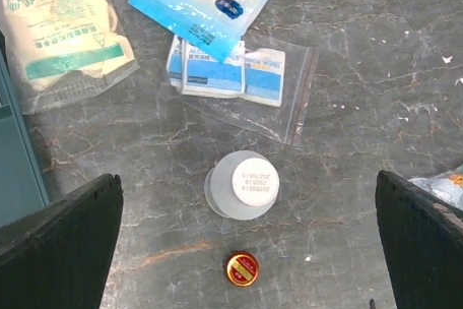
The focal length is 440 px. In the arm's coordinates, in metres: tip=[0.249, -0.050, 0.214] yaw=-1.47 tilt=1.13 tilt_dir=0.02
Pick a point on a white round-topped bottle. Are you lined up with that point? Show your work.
White round-topped bottle: at (241, 183)
Where the gripper would land if it went straight down: (207, 213)
Error right in the picture ≈ 0.013 m
Error up in the picture ≈ 0.013 m
Picture right, in the arm's axes = (cos(yaw), sin(yaw)) = (cos(-1.47), sin(-1.47)) = (0.101, -0.995)
Picture up, in the arm's axes = (-sin(yaw), cos(yaw)) = (0.995, 0.101)
Move = error right * picture right + error up * picture up = 0.013 * (0.101, -0.995) + 0.013 * (0.995, 0.101) = (0.014, -0.012) m
Goal = tip + move = (0.249, -0.050) + (0.014, -0.012) = (0.263, -0.062) m
Distance to move = sqrt(0.014^2 + (-0.012)^2) = 0.018 m
Lined up (within 0.02 m)? 0.018 < 0.02, so yes
